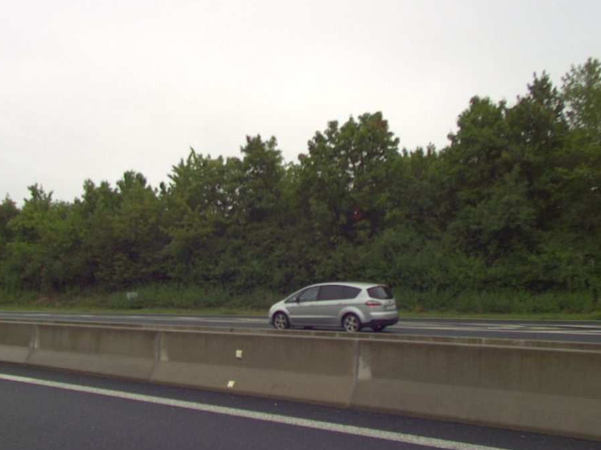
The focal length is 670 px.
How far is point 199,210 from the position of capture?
4721cm

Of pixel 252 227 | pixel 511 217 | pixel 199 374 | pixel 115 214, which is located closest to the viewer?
pixel 199 374

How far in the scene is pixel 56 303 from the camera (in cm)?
5261

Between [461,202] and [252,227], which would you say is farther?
[252,227]

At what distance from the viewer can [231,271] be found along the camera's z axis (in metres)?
44.7

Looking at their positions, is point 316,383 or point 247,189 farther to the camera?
point 247,189

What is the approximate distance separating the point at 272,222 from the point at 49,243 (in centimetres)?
2342

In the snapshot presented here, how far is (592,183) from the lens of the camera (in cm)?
3612

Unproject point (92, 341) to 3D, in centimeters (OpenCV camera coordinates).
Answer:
(-356, 193, 1103)

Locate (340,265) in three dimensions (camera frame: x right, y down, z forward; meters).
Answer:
(2.31, 2.39, 40.80)

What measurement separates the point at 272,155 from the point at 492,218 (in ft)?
59.0

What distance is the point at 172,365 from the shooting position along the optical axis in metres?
9.80

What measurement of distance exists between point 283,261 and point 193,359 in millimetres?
33958

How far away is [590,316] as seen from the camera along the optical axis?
1270 inches

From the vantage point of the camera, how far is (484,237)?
38.1 metres

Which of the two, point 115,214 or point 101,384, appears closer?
point 101,384

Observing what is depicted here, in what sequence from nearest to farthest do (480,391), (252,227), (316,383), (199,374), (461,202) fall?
(480,391) < (316,383) < (199,374) < (461,202) < (252,227)

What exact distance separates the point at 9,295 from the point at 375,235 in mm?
33080

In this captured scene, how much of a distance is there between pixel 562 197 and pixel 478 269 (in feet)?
18.6

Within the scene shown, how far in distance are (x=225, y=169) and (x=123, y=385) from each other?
137 ft

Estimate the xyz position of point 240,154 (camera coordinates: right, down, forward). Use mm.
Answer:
(-4570, -5037, 49951)

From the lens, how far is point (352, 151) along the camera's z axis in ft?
146

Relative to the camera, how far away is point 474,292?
36.9 meters
